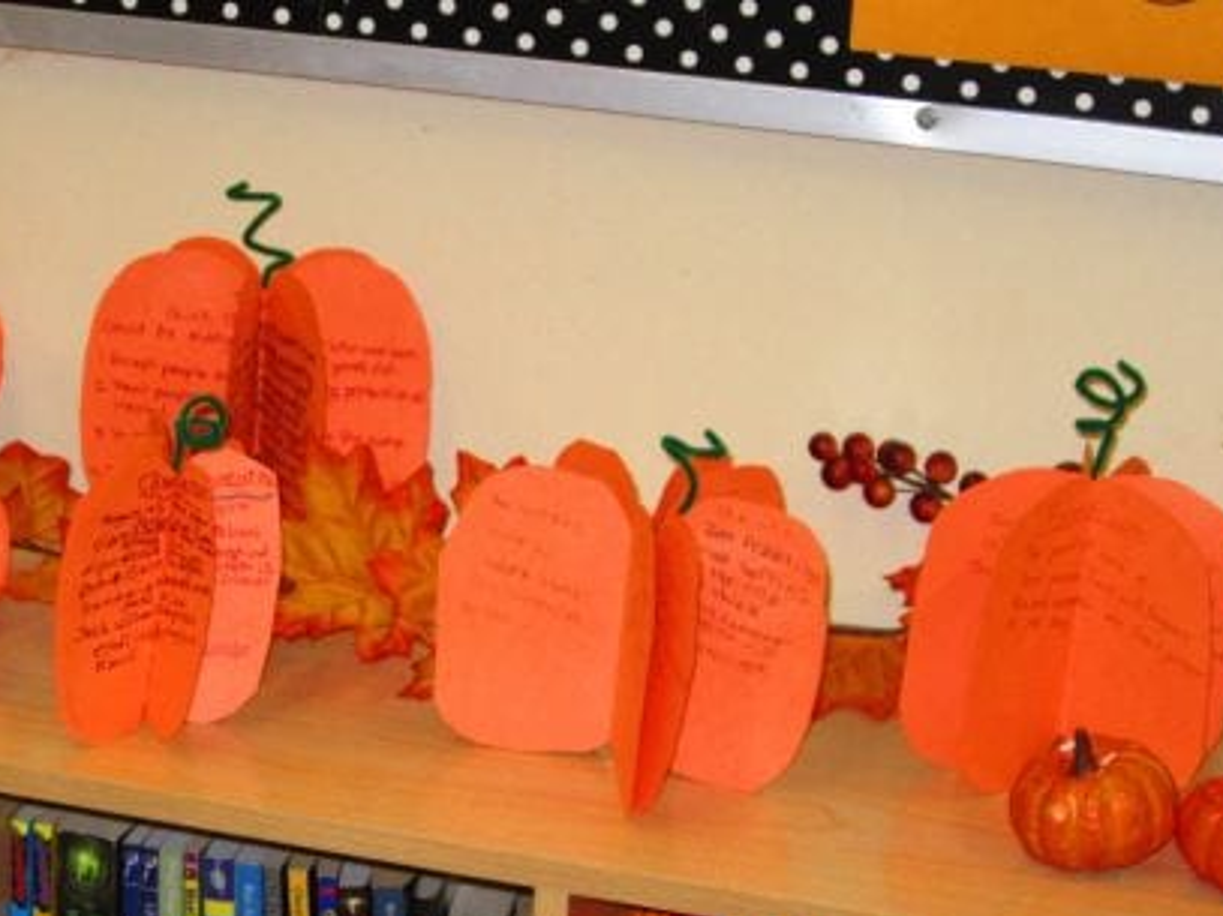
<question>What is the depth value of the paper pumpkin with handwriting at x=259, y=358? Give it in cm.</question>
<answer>235.6 centimetres</answer>
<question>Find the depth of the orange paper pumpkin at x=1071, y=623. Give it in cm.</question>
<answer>214.0 centimetres</answer>
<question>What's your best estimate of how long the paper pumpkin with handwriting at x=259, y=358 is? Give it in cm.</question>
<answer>22.6 centimetres</answer>
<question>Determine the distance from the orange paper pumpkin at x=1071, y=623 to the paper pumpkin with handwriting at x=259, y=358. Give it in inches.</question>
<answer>21.8 inches</answer>
